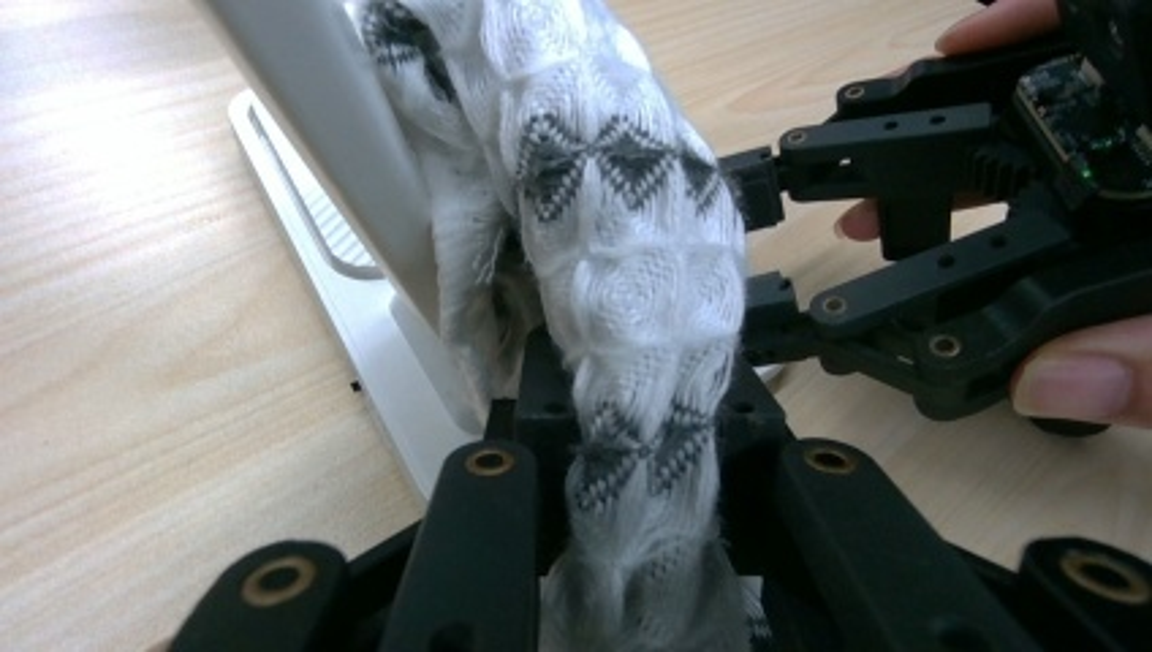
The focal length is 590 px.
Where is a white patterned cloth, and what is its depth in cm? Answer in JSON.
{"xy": [566, 156], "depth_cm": 7.4}
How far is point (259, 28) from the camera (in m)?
0.07
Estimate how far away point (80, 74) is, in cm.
21.7
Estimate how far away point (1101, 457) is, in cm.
19.0
